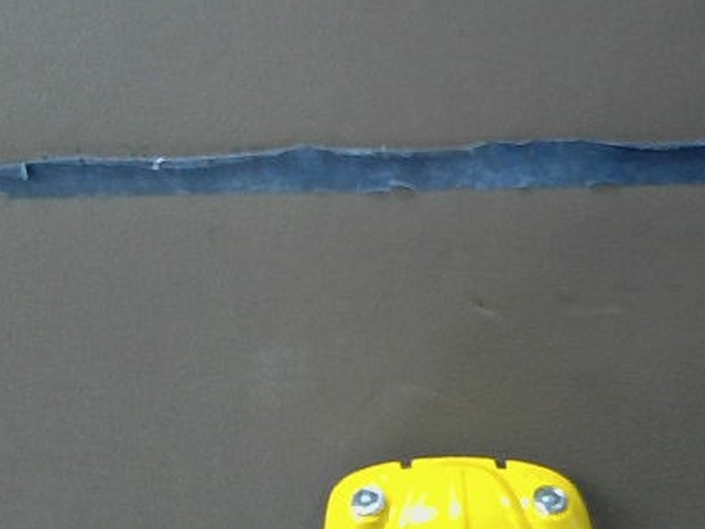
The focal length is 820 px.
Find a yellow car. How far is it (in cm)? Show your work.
Position in the image: (467, 515)
Opposite edges: (325, 516), (587, 516)
Apparent size = 587 - 325 = 262 px
Actual size ≈ 4.4 cm
Distance = focal length × actual size / apparent size = 820 × 4.4 / 262 = 13.8 cm
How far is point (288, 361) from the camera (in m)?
0.161
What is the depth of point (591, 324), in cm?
16.3
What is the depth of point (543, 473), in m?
0.144
